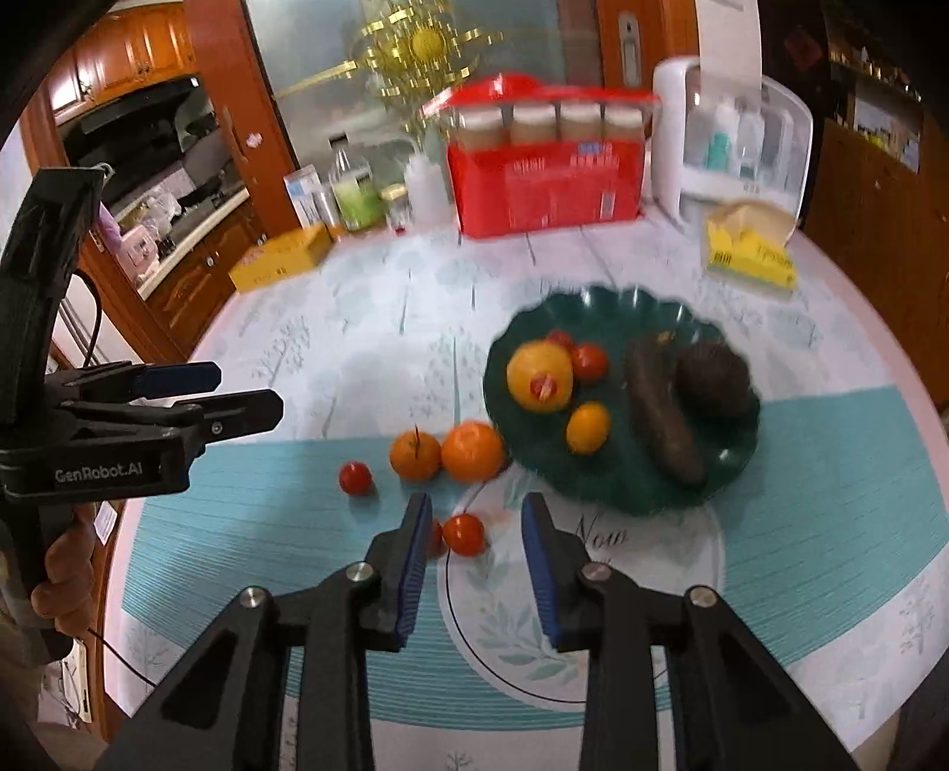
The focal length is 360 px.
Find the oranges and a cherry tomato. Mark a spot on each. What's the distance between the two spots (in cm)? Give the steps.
Oranges: pixel (473, 451), depth ≈ 24.9 cm
Cherry tomato: pixel (464, 534), depth ≈ 22.5 cm
Difference across the image ≈ 5.2 cm
Depth difference = 24.9 − 22.5 = 2.4 cm
Total distance = √(difference across the image² + depth difference²) = √(5.2² + 2.4²) = 5.7 cm
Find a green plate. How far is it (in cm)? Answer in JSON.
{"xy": [730, 457], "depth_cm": 21.9}
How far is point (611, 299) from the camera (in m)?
0.344
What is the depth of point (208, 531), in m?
0.271
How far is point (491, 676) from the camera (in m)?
0.184
